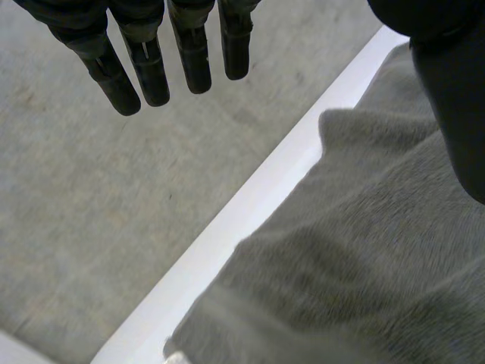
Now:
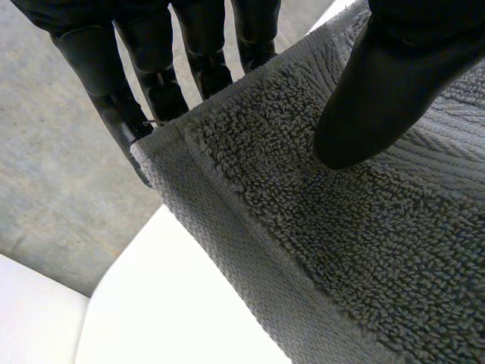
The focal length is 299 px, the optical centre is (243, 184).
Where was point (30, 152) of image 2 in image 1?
[49, 243]
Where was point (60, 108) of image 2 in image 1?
[78, 207]
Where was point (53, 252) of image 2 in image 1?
[52, 332]
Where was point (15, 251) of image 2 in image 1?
[20, 331]
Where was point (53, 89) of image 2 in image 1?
[75, 193]
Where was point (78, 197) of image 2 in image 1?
[82, 281]
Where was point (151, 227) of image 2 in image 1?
[143, 308]
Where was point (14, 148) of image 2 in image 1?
[36, 240]
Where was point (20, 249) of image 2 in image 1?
[24, 329]
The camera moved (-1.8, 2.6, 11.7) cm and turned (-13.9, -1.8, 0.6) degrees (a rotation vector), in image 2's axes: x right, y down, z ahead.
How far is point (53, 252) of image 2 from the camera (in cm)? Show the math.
Same point in image 1: (52, 332)
Lens distortion: small
Corrected for the turn = (52, 332) rotated by (13.9, 1.8, -0.6) degrees = (81, 250)
Disparity in x = 81 − 53 = 28 px
Pixels from centre = 81 − 243 = -162 px
Depth = (focal length × move right − pixels from centre × move ahead) ÷ disparity = (299 × (-1.8) − (-162) × 11.7) ÷ 28 = (-538.2 − (-1895.4)) ÷ 28 = 1357.2 ÷ 28 = 48.5 cm
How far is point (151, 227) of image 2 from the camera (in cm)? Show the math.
Same point in image 1: (143, 308)
Lens distortion: small
Corrected for the turn = (143, 308) rotated by (13.9, 1.8, -0.6) degrees = (160, 229)
Disparity in x = 160 − 151 = 9 px, too small to triangulate
Estimated depth ≈ 48.5 cm
